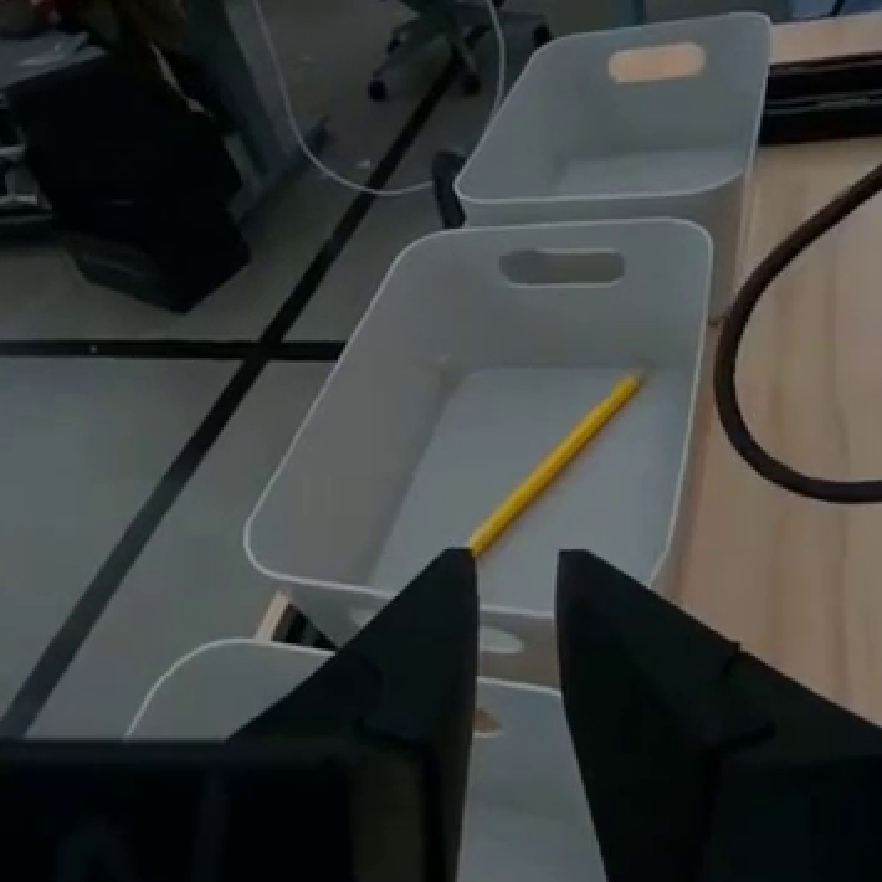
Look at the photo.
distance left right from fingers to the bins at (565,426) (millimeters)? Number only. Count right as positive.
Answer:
+39
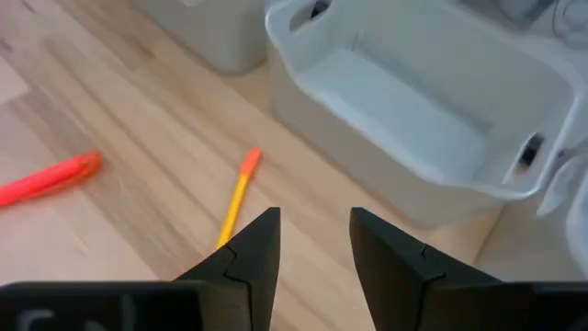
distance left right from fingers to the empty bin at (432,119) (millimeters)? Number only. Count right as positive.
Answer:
+120
